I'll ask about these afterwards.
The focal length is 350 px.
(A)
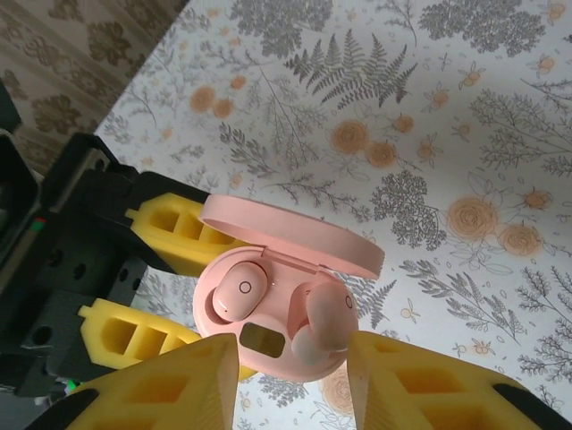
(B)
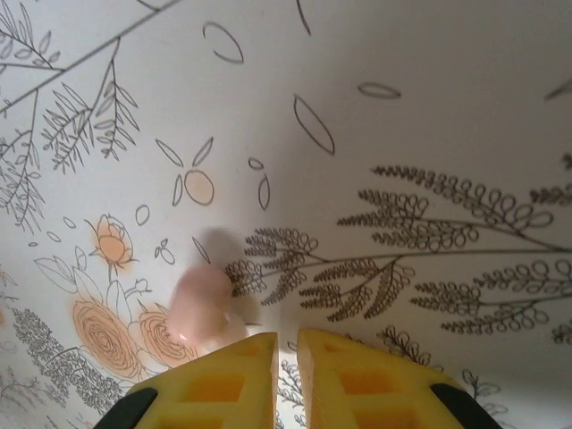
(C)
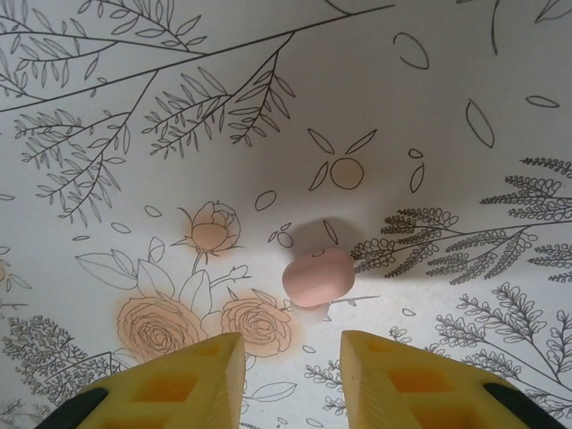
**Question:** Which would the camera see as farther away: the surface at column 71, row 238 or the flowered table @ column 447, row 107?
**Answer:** the surface at column 71, row 238

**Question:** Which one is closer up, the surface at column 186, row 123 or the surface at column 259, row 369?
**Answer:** the surface at column 186, row 123

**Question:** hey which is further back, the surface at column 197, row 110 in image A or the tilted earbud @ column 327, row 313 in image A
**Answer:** the surface at column 197, row 110 in image A

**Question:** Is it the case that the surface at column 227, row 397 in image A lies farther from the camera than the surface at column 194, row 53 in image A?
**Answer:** no

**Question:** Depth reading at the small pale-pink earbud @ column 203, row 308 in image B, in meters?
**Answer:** approximately 0.092 m

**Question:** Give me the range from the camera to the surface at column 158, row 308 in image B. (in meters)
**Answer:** approximately 0.116 m

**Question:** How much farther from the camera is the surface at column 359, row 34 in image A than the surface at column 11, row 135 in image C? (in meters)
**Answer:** 0.290 m

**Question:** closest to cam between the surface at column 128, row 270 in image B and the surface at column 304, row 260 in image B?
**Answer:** the surface at column 304, row 260 in image B

